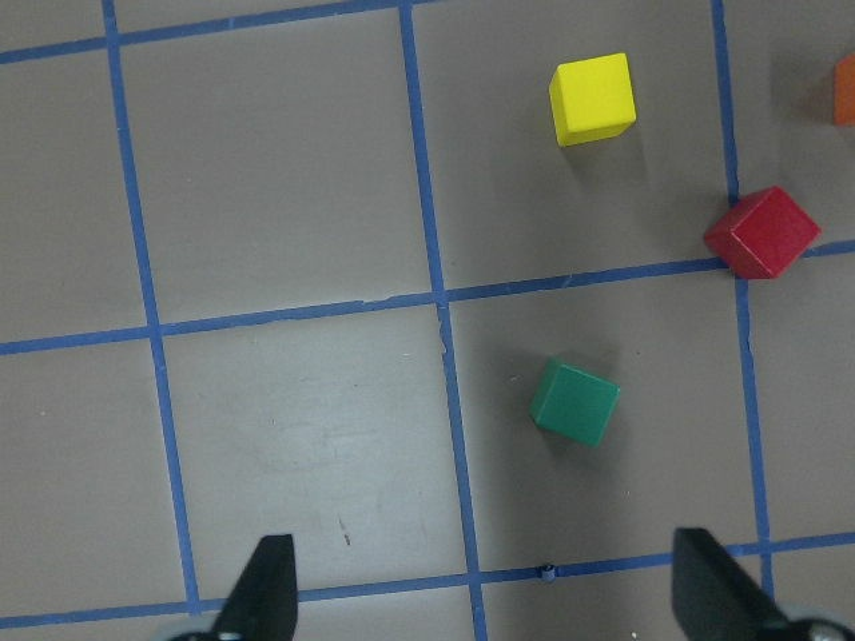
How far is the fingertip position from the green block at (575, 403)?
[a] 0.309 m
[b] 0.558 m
[a] 0.309 m
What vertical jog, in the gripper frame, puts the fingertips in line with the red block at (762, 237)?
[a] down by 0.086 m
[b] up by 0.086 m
[b] up by 0.086 m
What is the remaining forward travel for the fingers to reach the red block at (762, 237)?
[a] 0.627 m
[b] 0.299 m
[b] 0.299 m
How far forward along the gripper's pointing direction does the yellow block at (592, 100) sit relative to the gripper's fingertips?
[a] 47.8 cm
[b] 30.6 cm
[b] 30.6 cm
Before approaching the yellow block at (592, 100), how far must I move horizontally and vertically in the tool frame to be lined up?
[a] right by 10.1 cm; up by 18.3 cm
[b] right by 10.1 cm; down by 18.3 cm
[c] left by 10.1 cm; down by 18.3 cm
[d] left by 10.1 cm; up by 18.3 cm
[a] right by 10.1 cm; up by 18.3 cm
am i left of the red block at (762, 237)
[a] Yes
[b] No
[a] Yes
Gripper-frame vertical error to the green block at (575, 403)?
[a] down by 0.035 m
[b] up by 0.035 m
[a] down by 0.035 m
